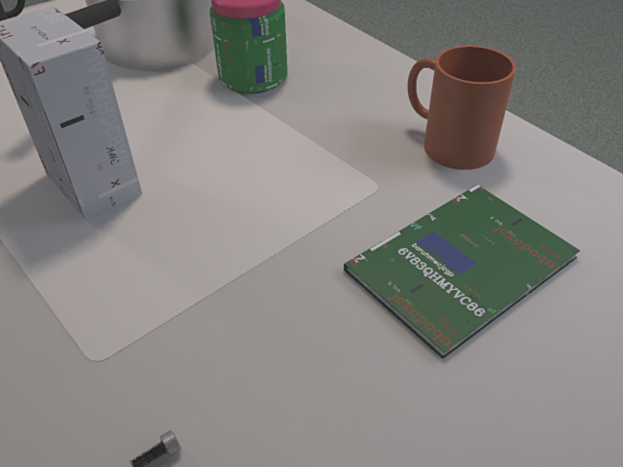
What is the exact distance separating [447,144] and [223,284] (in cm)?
27.5

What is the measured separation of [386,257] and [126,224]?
253 millimetres

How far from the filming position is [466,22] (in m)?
2.369

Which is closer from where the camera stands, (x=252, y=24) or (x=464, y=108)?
(x=464, y=108)

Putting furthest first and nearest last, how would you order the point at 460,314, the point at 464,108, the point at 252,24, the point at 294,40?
the point at 294,40
the point at 252,24
the point at 464,108
the point at 460,314

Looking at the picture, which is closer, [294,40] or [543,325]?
[543,325]

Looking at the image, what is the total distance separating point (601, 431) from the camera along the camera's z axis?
0.420 m

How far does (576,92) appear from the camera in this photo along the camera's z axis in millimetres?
1981

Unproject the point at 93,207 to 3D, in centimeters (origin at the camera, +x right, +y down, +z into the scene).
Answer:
(-21.1, -2.5, 58.1)

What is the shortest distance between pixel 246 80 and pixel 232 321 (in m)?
0.351

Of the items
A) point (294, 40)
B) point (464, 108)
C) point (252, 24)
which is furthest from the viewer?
point (294, 40)

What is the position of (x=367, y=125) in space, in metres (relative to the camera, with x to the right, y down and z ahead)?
(0.065, -0.125, 0.696)

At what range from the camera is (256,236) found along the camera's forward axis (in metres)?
0.564

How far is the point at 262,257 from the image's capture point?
545 millimetres

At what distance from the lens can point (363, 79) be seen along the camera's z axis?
2.536 ft

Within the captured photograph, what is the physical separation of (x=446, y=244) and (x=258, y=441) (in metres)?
0.242

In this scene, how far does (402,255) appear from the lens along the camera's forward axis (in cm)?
53.2

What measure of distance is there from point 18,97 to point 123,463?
355 millimetres

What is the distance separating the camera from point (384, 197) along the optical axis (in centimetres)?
60.3

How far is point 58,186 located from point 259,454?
1.182 feet

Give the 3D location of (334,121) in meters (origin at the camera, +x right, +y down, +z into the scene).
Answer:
(0.027, -0.132, 0.704)

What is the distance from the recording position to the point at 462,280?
509 millimetres

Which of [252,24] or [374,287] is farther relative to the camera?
[252,24]
